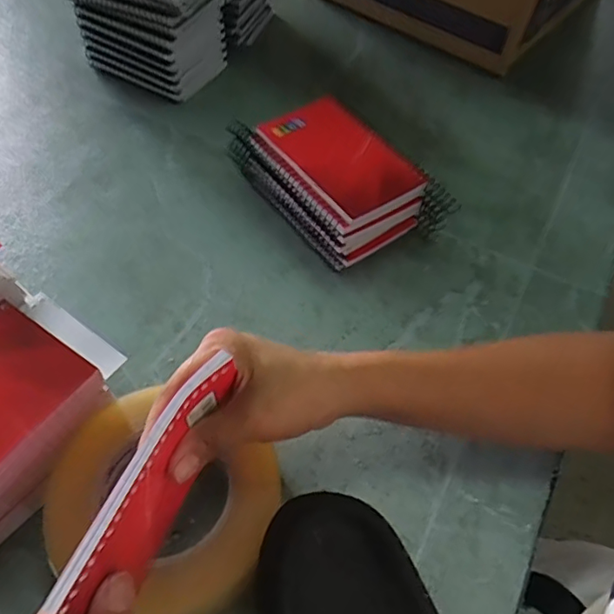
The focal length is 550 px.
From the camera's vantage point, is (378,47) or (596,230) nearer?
(596,230)

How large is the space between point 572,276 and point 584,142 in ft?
0.580

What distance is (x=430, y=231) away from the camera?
1.568 feet

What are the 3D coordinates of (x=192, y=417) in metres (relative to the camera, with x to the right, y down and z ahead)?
(-0.058, 0.057, 0.281)

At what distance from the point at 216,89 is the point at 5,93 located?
228mm

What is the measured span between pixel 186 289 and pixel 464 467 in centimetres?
25.3

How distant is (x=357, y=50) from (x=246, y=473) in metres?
0.528

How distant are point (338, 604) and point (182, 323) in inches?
9.19

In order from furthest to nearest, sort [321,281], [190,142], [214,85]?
1. [214,85]
2. [190,142]
3. [321,281]

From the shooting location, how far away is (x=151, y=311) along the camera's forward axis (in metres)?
0.440

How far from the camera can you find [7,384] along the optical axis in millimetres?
297

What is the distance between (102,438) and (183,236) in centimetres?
20.8

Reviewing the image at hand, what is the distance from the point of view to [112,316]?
438 millimetres

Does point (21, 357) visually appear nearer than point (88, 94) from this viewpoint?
Yes

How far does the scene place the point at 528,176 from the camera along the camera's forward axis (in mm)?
539

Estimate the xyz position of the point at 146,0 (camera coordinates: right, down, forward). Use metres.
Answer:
(-0.150, -0.287, 0.518)

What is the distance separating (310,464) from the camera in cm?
37.0

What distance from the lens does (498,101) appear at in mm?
587

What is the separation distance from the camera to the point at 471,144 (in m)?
0.546

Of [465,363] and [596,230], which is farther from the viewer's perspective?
[596,230]

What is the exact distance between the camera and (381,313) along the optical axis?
0.439 meters

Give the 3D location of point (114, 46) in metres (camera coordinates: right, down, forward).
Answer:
(-0.203, -0.275, 0.582)

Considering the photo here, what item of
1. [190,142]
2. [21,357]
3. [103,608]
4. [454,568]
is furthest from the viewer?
[190,142]
